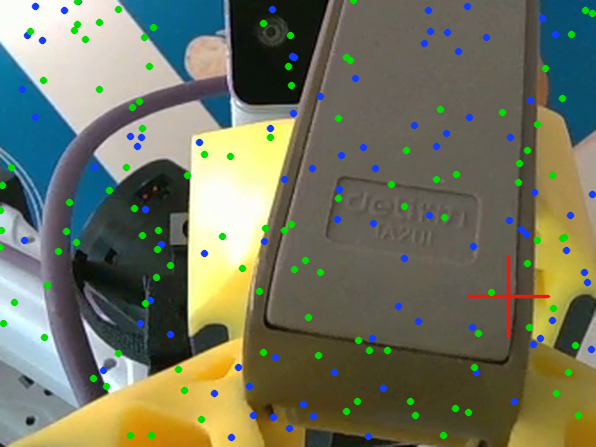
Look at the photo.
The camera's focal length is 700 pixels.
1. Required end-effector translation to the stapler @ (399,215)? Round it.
right: 0 cm, up: 3 cm and back: 1 cm
